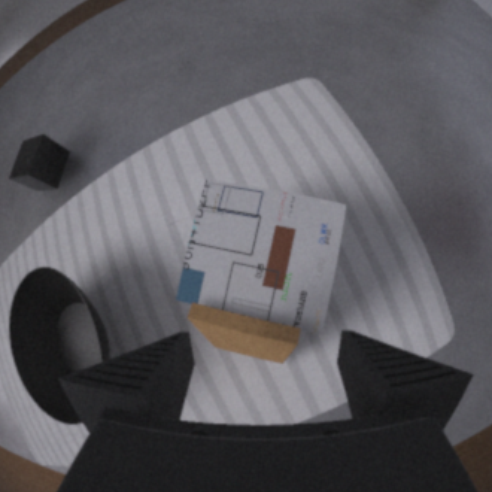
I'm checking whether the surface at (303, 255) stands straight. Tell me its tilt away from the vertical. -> about 90 deg
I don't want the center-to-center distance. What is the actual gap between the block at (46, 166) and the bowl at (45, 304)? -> about 12.6 cm
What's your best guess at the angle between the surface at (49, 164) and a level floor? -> about 90 deg
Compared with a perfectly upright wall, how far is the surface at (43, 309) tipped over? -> about 36 deg
